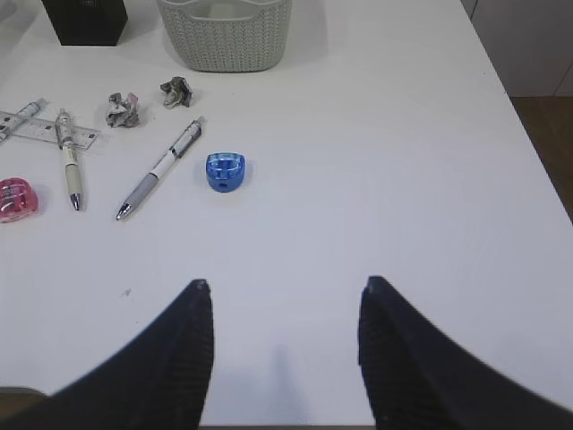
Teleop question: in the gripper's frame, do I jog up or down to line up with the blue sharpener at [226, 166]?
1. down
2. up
1

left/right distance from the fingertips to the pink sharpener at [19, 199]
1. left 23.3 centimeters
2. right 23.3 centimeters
1

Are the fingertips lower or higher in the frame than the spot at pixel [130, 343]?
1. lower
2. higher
2

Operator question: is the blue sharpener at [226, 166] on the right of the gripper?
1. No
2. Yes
1

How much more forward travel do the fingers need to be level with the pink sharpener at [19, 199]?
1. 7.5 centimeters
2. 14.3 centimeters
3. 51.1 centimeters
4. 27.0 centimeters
4

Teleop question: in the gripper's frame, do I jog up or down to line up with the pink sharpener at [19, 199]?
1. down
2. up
1

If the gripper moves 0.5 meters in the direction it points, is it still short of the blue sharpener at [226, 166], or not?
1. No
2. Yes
1

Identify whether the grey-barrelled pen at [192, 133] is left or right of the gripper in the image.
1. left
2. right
1

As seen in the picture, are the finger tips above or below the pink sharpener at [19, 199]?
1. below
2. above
1

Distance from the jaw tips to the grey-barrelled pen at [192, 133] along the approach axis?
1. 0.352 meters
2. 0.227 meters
1

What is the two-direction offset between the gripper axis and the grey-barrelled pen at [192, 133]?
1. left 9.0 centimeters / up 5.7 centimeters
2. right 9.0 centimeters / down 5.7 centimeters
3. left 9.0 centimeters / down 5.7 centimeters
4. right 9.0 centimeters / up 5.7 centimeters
3

